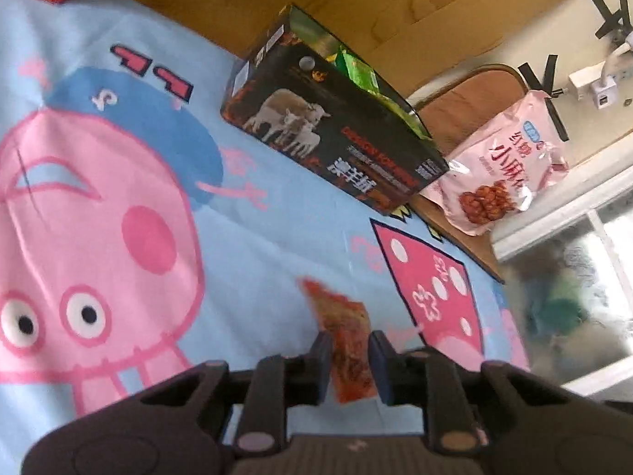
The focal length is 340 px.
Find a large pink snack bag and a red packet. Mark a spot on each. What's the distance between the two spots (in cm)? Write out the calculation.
Large pink snack bag: at (512, 158), depth ≈ 42.1 cm
Red packet: at (341, 316), depth ≈ 22.2 cm
Offset in the image plane ≈ 28.4 cm
Depth offset = 42.1 − 22.2 = 19.9 cm
Total distance = √(offset in the image plane² + depth offset²) = √(28.4² + 19.9²) = 34.7 cm
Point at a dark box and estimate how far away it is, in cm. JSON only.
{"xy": [285, 96], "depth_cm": 22.0}
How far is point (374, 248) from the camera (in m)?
0.298
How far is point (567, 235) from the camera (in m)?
0.657
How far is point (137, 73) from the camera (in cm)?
17.1
